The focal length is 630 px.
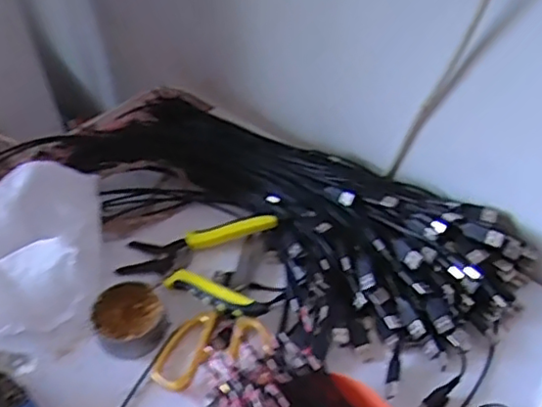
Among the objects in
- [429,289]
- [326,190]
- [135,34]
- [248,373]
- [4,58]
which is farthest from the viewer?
[135,34]

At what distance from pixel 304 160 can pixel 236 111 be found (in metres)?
0.161

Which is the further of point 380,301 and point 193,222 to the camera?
point 193,222

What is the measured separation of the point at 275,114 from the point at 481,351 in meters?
0.346

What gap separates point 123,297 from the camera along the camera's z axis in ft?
1.856

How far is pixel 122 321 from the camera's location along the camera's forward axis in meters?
0.548

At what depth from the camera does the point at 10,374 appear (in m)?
0.480

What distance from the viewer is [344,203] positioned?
0.602 m

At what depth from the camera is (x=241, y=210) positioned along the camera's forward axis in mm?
634

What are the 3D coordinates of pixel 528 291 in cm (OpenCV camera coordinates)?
(22.5, 7.6, 55.3)

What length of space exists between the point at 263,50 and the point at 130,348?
339 mm

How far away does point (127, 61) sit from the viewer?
0.890 meters

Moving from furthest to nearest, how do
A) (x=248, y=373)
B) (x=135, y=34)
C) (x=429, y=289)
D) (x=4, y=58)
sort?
1. (x=135, y=34)
2. (x=4, y=58)
3. (x=429, y=289)
4. (x=248, y=373)

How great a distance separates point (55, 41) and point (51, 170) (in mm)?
534

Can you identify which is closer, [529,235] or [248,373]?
[248,373]

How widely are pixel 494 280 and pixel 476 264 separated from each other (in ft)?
0.113

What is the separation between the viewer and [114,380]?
52.4 centimetres

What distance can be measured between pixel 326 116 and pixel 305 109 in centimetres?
2.7

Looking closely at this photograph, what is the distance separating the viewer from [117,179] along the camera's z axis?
682 millimetres

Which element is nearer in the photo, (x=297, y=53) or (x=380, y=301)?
(x=380, y=301)

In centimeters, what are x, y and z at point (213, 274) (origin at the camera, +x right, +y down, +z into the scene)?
(-5.3, 6.6, 59.1)

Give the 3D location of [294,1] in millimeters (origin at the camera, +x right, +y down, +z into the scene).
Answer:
(23, -194, 607)

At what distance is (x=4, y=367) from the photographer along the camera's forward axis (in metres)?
0.480
